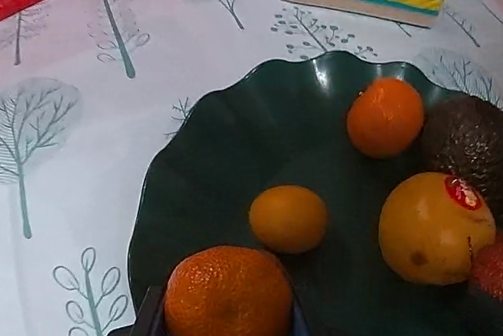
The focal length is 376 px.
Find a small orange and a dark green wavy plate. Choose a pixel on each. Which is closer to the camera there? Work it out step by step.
Small orange: pixel (288, 219), depth ≈ 15.7 cm
Dark green wavy plate: pixel (225, 132), depth ≈ 19.3 cm
Compare the depths: 15.7 < 19.3
Answer: small orange
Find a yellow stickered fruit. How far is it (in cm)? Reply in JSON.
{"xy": [435, 228], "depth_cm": 13.2}
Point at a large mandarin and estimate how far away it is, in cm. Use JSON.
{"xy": [228, 309], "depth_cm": 9.7}
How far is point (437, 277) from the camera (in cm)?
13.7
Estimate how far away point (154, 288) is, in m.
0.112
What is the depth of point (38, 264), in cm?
18.3
